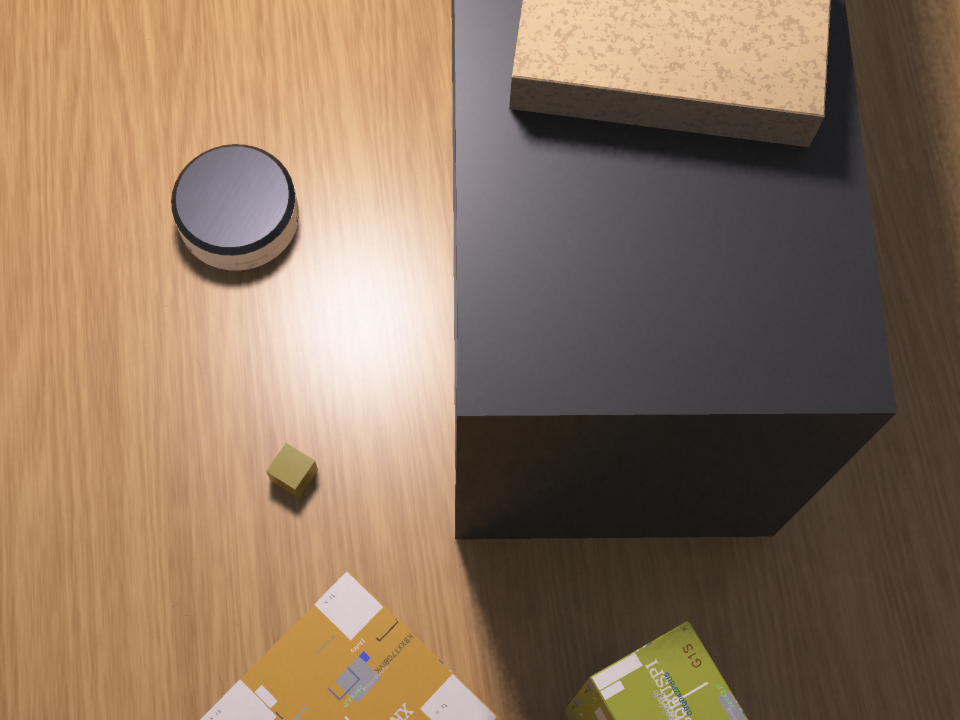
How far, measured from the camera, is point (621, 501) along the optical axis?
81.3cm

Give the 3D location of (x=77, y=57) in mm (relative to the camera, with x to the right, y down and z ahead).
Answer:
(-298, -224, 1021)

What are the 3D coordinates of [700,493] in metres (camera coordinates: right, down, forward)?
(0.128, 0.077, 0.798)

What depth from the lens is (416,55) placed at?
1.027 meters

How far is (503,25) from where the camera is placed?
2.385ft

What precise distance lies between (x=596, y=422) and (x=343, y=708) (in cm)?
28.7

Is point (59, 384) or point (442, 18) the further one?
point (442, 18)

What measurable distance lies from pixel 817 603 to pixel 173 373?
0.455 metres

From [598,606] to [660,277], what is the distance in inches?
11.44

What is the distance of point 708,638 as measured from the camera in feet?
2.902

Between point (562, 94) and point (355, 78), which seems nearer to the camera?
point (562, 94)

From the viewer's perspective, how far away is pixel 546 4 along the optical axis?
27.33 inches

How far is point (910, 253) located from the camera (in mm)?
980

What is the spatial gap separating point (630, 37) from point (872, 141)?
386mm

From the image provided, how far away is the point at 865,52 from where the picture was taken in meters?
1.036

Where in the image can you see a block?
(292, 470)

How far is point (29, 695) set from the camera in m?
0.864
